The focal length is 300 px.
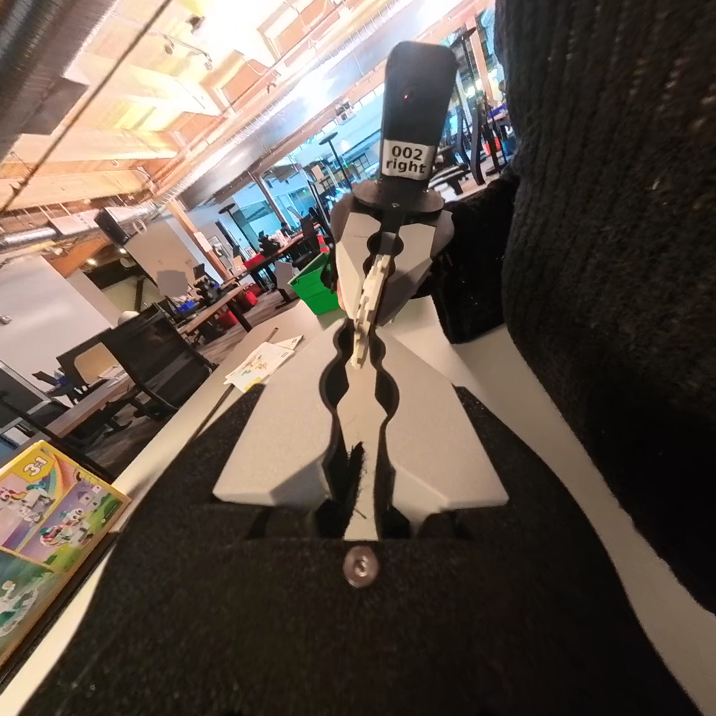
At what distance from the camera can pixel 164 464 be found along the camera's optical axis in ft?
1.626

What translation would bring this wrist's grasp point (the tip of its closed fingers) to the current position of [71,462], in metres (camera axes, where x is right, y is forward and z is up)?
(-0.385, 0.252, -0.156)

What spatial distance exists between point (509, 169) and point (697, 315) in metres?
0.236

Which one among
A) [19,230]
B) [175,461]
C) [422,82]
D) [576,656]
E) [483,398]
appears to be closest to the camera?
[576,656]

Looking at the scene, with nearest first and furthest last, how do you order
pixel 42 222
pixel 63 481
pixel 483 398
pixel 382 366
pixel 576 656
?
pixel 576 656
pixel 382 366
pixel 483 398
pixel 63 481
pixel 42 222

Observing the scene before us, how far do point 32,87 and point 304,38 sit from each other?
13.302 feet

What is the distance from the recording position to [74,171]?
4.967 metres

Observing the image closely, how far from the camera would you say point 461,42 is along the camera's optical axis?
14.474ft

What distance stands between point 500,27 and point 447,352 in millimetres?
257

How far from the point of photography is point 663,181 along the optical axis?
95 millimetres

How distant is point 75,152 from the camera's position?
156.31 inches

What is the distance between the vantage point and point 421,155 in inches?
9.11

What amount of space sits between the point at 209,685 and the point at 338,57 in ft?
21.925

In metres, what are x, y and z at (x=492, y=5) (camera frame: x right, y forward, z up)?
(2.118, 4.732, 5.554)

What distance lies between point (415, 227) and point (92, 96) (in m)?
4.687

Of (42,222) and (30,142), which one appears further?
(42,222)

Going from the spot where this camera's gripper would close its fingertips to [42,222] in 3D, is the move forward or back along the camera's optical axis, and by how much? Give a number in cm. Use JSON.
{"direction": "forward", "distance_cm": 470.2}

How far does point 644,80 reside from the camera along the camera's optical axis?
91 mm

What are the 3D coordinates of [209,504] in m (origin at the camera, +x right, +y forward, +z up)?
(-0.031, 0.062, -0.031)

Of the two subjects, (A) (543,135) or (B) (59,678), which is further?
(A) (543,135)

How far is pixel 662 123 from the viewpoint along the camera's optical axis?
0.298 ft

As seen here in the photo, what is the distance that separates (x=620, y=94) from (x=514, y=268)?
0.319 ft

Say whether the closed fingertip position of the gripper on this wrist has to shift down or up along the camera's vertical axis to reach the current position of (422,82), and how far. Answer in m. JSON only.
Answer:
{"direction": "up", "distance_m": 0.159}

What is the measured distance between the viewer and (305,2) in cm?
445.2

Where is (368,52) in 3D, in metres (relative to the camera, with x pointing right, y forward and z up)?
(0.171, 4.820, 4.903)

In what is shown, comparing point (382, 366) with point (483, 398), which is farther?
point (483, 398)

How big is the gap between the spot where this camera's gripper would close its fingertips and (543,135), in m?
0.137
